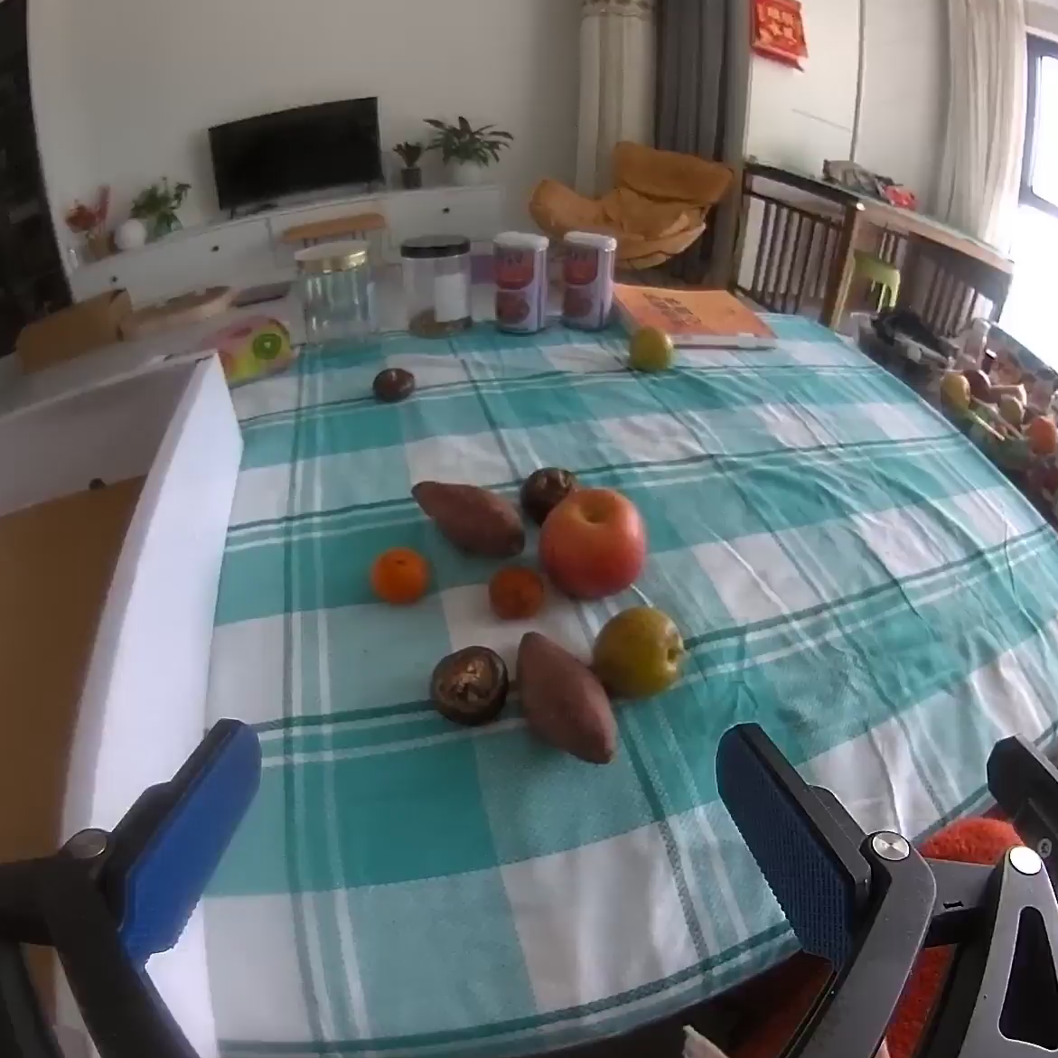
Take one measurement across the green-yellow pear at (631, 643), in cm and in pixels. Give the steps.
Real size ~ 4.8 cm
Edges: (613, 616), (663, 691)
Size in the image = sqrt((663 - 613)**2 + (691 - 616)**2) = 90 px
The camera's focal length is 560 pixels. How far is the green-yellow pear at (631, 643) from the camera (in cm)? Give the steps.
Depth = focal length * real size / size in the image = 560 * 4.8 / 90 = 29.9 cm
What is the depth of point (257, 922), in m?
0.207
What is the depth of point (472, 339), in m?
0.625
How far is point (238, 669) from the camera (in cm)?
30.8
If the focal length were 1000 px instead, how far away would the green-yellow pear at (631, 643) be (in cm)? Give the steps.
Depth = focal length * real size / size in the image = 1000 * 4.8 / 90 = 53.3 cm
